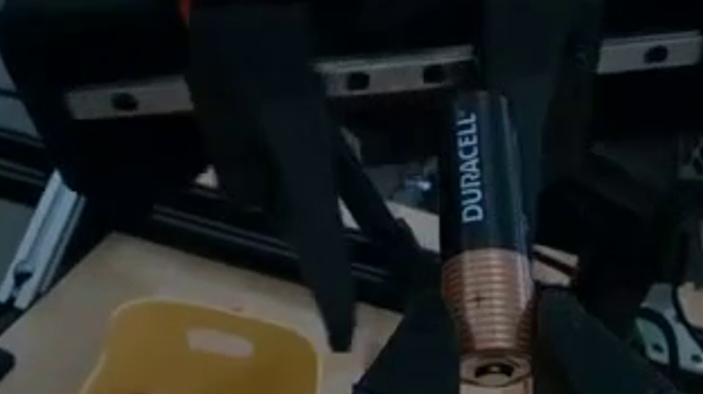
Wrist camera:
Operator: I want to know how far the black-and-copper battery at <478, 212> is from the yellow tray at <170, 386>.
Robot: Close to 30.4 centimeters.
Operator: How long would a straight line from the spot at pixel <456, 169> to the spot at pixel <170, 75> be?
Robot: Straight line: 9.8 centimeters.
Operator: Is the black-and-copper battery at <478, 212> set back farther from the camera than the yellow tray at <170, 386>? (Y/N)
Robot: N.
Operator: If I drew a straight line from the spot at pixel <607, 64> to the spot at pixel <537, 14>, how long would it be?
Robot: About 3.5 centimeters apart.
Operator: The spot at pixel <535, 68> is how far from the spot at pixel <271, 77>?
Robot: About 6.0 centimeters.
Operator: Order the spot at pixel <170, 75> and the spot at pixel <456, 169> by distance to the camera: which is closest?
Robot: It looks like the spot at pixel <456, 169> is nearer.
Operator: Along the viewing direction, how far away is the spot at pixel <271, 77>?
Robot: That's 16.6 centimeters.
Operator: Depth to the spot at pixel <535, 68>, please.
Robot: About 16.6 centimeters.
